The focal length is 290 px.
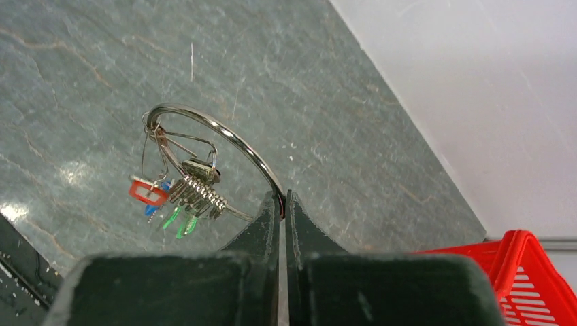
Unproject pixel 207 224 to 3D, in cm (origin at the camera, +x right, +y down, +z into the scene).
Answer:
(-11.8, 8.9, 42.9)

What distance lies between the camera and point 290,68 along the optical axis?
22.57 inches

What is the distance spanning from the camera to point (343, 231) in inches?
21.41

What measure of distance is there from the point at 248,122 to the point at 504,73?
49.8cm

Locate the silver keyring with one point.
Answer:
[226,134]

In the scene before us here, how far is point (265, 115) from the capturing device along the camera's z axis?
1.709 feet

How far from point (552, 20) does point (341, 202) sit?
45.8cm

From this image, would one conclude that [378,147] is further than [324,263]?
Yes

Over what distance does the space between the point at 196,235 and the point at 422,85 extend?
58.0 cm

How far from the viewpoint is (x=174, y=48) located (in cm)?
46.8

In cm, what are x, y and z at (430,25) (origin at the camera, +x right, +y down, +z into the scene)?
(29.0, -28.1, 59.0)

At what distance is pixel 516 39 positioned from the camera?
51.6cm

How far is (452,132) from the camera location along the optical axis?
2.268 feet

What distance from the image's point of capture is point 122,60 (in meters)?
0.424

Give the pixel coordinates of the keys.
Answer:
(173, 197)

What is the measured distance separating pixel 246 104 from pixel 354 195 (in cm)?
27.1

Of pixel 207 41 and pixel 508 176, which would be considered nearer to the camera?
pixel 207 41

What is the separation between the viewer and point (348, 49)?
0.670m
